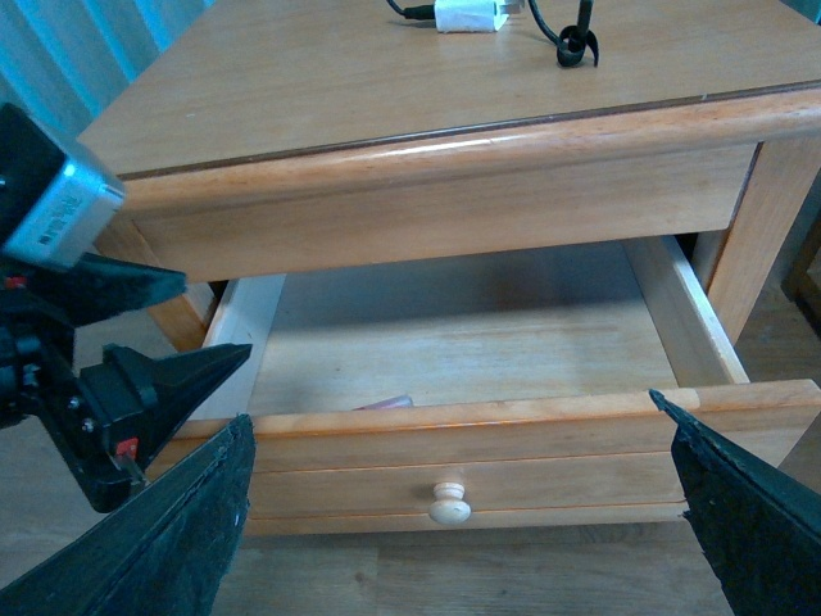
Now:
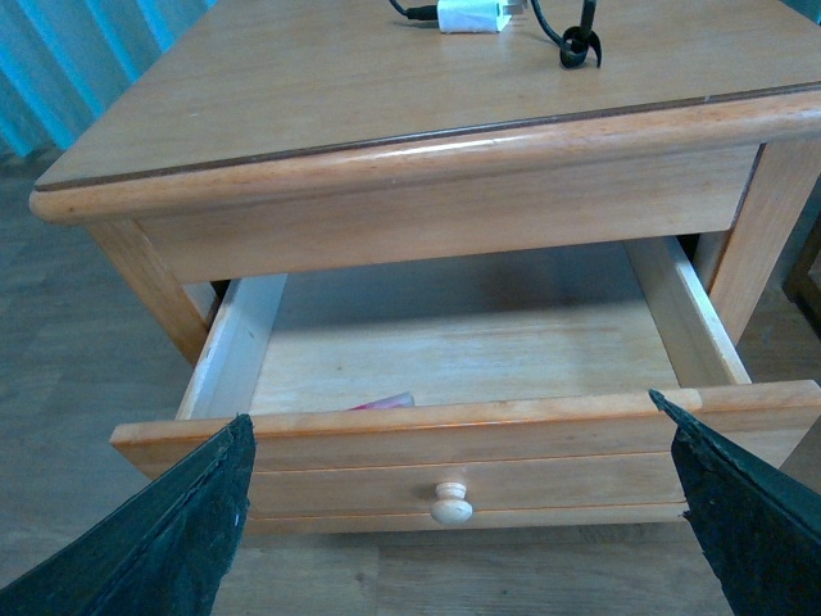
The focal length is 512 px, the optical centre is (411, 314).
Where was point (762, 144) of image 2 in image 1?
[760, 143]
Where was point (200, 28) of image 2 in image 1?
[198, 29]
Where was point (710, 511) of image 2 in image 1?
on the gripper
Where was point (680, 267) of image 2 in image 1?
[678, 266]
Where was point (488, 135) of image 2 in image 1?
[484, 134]
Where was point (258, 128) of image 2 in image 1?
[255, 129]
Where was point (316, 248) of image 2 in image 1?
[313, 248]
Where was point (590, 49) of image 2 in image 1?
[587, 48]
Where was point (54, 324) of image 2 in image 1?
hidden
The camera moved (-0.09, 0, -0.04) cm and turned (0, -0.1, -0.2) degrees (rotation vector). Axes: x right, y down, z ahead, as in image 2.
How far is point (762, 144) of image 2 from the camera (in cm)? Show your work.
In image 1: (760, 143)
Lens distortion: small
With the camera's turn undone = (760, 143) rotated by (0, 0.1, 0.2) degrees = (762, 144)
Parallax in x = 762 − 762 = 0 px, too small to triangulate
Estimated depth ≈ 27.7 cm
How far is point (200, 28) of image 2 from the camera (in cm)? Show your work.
In image 1: (198, 29)
Lens distortion: small
With the camera's turn undone = (198, 29) rotated by (0, 0.1, 0.2) degrees = (200, 28)
Parallax in x = 200 − 200 = 0 px, too small to triangulate
Estimated depth ≈ 49.8 cm
